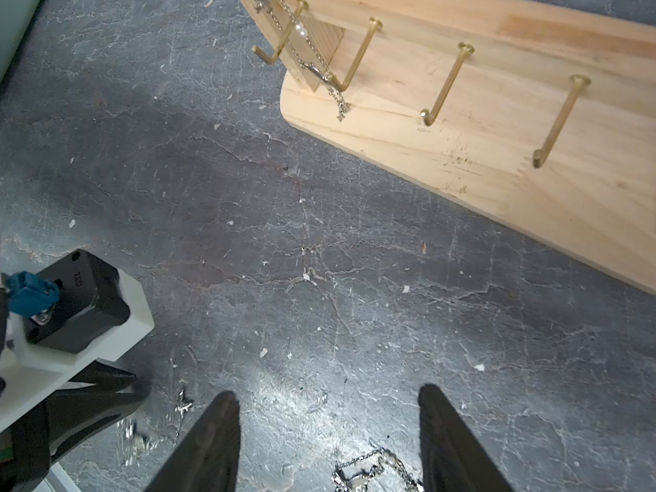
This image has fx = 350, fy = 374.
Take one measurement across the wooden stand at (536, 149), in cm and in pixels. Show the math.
Physical span ≈ 10.3 cm
Edge pixels: (519, 230), (566, 9)
Span in the image = √((566 - 519)² + (230 - 9)²) = 226 px
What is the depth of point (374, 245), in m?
0.221
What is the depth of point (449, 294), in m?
0.201
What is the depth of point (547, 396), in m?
0.177
